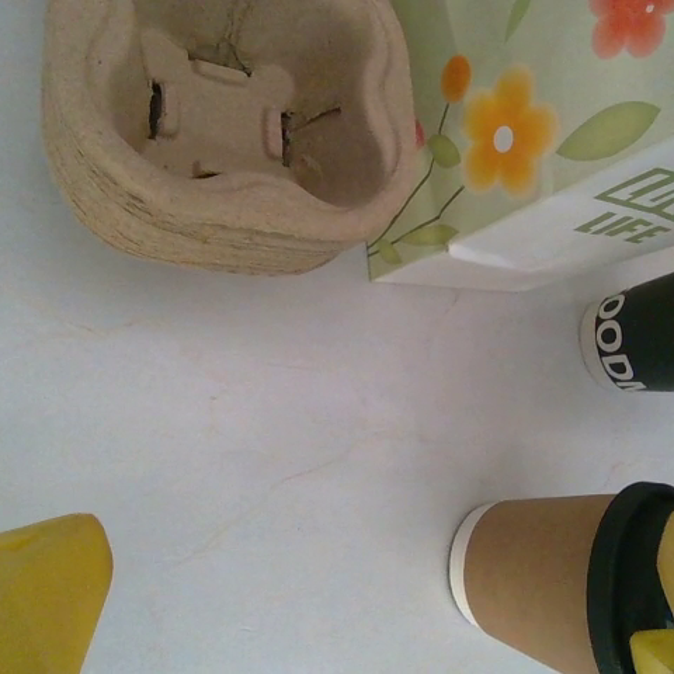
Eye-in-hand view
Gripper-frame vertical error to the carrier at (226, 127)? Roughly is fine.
For the arm to point straight at the carrier at (226, 127), its up/down shift in the tool frame is 5 cm up.

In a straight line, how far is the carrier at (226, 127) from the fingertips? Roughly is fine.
The distance separating the carrier at (226, 127) from the fingertips is 16 cm.

